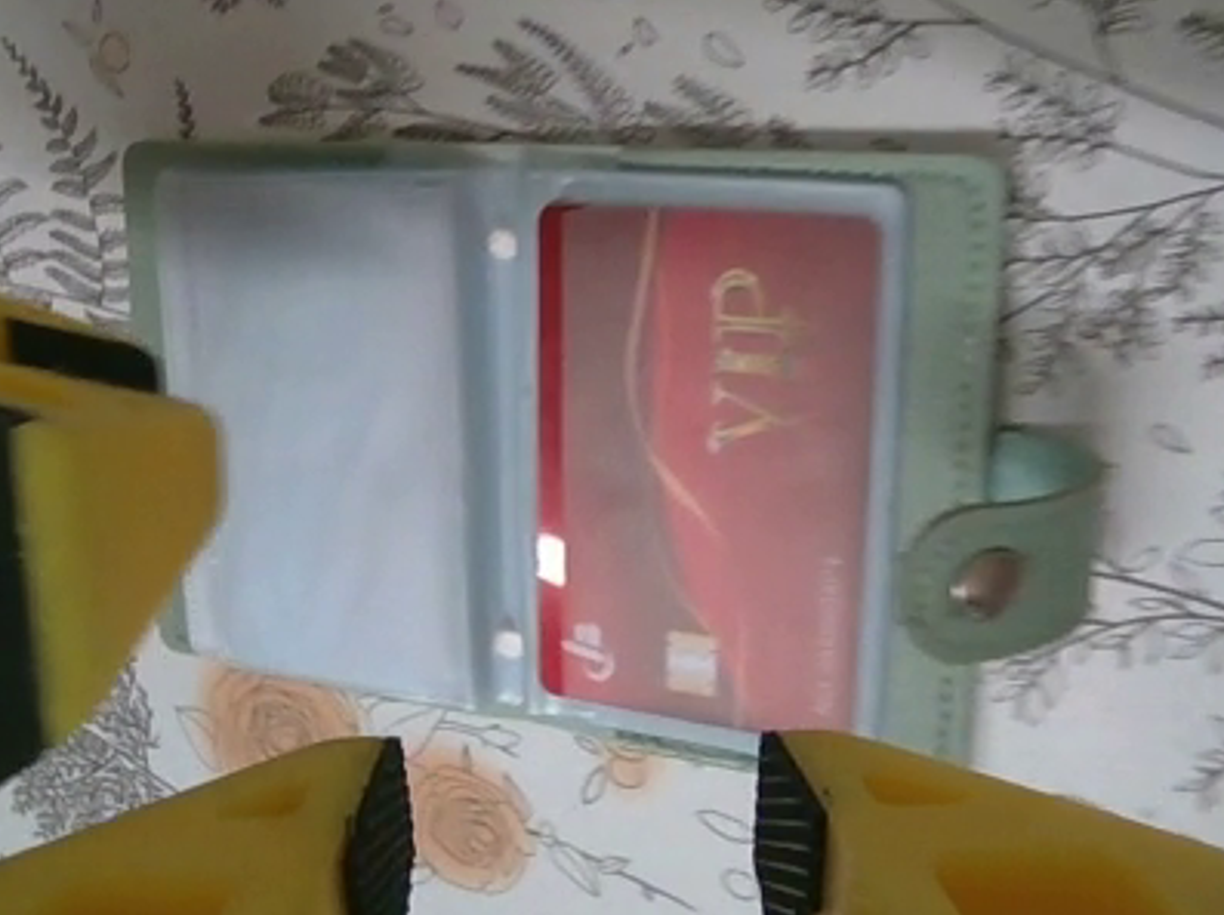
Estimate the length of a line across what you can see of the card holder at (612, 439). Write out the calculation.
True size ~ 9.9 cm
Opposite edges: (604, 729), (617, 150)
Size in the image = sqrt((617 - 604)**2 + (729 - 150)**2) = 579 px
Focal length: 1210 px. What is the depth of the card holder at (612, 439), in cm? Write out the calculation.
Depth = focal length * true size / size in the image = 1210 * 9.9 / 579 = 20.7 cm
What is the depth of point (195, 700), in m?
0.253
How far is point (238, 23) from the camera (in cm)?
21.8
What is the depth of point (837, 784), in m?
0.078
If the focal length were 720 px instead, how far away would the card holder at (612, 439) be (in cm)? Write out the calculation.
Depth = focal length * true size / size in the image = 720 * 9.9 / 579 = 12.3 cm
